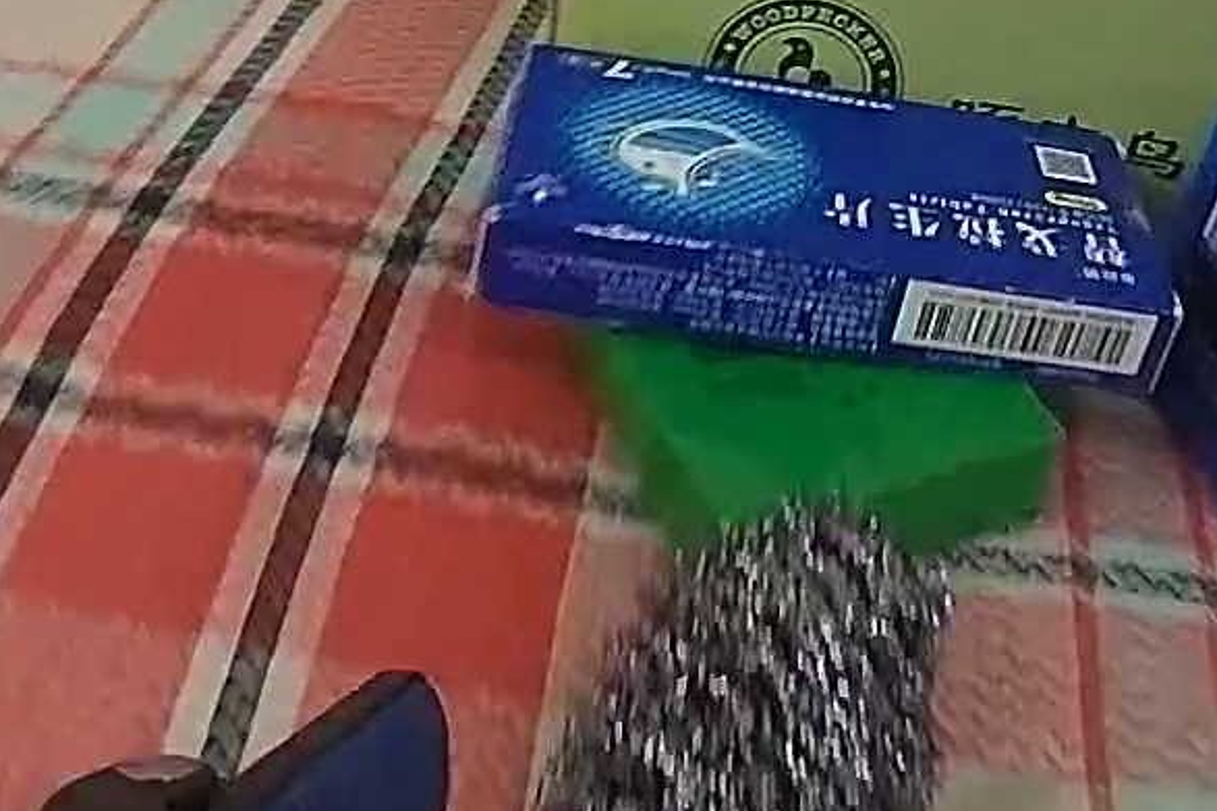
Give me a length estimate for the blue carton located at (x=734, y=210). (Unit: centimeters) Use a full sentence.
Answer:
Taking its longest dimension, the blue carton located at (x=734, y=210) measures about 10.7 centimeters.
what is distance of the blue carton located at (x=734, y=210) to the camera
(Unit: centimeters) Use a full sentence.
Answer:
The z-distance from the camera to the blue carton located at (x=734, y=210) is 23.6 centimeters.
